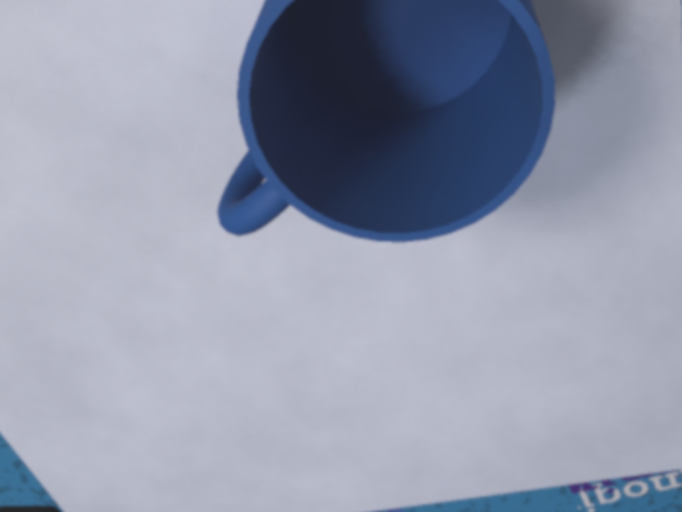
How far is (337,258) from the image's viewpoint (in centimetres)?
32.5

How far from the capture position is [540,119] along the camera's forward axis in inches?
7.83

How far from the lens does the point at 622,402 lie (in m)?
0.36

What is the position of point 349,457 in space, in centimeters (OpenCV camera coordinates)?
(0.4, 9.9, 39.5)

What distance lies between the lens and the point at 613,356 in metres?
0.34

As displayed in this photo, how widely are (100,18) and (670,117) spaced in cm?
19.6

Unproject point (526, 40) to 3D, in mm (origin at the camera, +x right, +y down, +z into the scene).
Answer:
(51, -59, 223)

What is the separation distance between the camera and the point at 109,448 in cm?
40.3

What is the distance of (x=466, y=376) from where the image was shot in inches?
14.11

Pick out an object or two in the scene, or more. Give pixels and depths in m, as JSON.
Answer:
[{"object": "mug", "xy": [392, 68], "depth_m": 0.273}]

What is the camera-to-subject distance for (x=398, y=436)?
1.261 feet

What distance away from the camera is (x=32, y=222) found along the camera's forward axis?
1.066 feet
